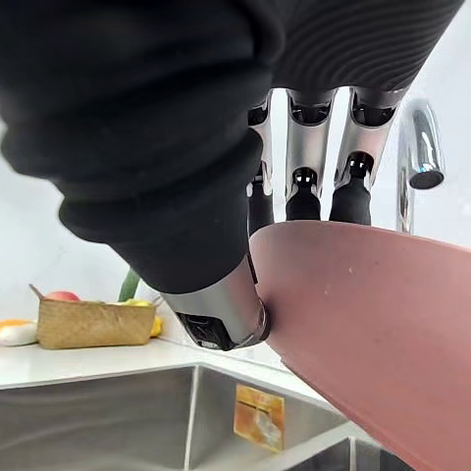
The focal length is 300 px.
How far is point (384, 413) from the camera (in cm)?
7.0
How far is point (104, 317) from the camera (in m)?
0.70
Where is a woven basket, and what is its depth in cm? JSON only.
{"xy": [94, 325], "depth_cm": 69.2}
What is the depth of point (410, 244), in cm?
7.0
